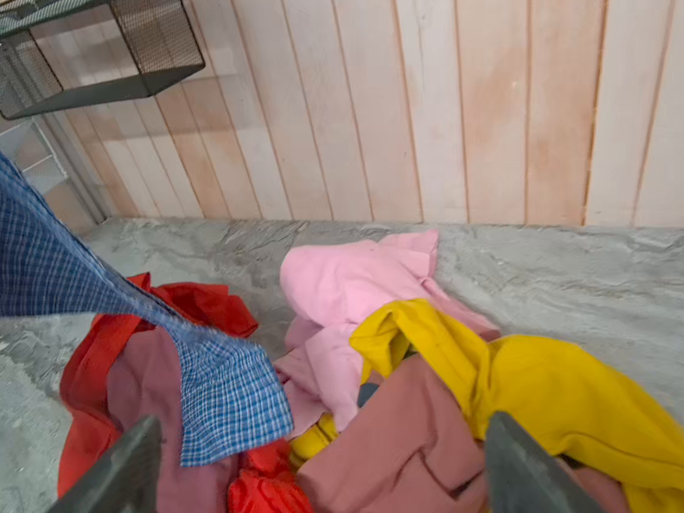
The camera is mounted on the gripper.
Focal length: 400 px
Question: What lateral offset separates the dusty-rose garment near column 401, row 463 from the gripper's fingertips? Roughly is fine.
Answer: 55 millimeters right

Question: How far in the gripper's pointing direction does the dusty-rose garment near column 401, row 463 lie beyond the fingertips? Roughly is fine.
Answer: roughly 102 millimeters

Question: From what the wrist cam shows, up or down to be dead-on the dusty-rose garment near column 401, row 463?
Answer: down

